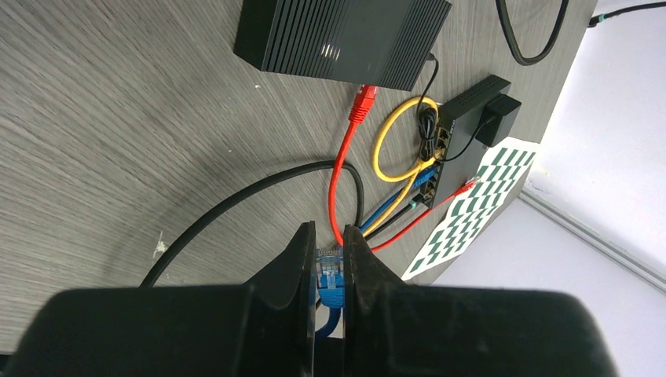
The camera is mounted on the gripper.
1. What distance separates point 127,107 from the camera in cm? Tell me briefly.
16.5 cm from the camera.
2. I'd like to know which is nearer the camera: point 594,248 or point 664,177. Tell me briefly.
Point 664,177, by the look of it.
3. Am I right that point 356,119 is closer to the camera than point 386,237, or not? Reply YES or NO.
YES.
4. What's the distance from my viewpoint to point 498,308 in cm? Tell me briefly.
Estimated at 3.2 cm.
